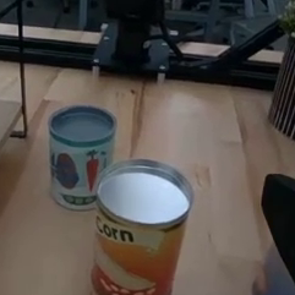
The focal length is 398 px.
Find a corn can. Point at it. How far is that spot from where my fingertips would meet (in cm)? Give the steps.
Where the fingertips would meet: pixel (136, 195), depth ≈ 11.0 cm
Corn can: pixel (139, 233), depth ≈ 26.4 cm
Ahead = object depth − fingertip depth = 26.4 − 11.0 = 15.4 cm
Right of the fingertips ≈ 1.7 cm
Down from the fingertips ≈ 5.2 cm
Total distance = √(ahead² + right² + down²) = √(15.4² + 1.7² + 5.2²) = 16.3 cm
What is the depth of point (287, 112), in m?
0.527
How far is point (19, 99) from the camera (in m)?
0.585
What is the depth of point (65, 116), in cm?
38.8
